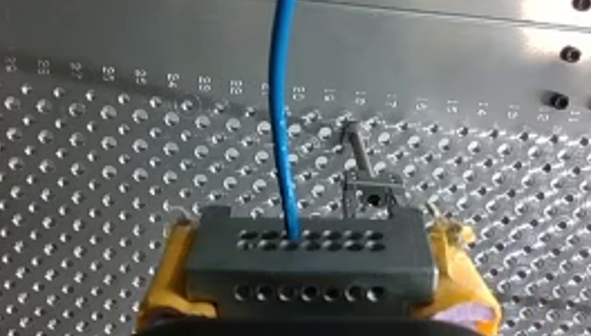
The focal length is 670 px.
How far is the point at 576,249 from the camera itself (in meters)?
0.468

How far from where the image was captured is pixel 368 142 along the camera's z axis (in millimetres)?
444

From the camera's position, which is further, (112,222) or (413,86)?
(112,222)

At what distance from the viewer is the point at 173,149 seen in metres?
0.447

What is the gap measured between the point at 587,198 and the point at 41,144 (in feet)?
1.207

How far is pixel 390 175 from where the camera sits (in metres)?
0.449

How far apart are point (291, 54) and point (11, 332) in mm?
288

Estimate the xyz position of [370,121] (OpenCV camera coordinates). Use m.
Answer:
(0.049, -0.030, 0.440)

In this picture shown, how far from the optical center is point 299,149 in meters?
0.446

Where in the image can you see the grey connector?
[307, 245]

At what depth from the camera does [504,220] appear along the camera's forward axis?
46.5 cm

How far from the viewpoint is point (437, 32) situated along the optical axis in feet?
1.382

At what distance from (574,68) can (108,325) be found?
367 millimetres

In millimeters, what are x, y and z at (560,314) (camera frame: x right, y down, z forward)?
(195, 108, 485)

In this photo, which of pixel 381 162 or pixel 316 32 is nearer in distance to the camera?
pixel 316 32

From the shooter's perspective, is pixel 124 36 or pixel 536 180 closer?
pixel 124 36

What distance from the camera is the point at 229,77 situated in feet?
1.413

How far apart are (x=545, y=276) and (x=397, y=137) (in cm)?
15.3
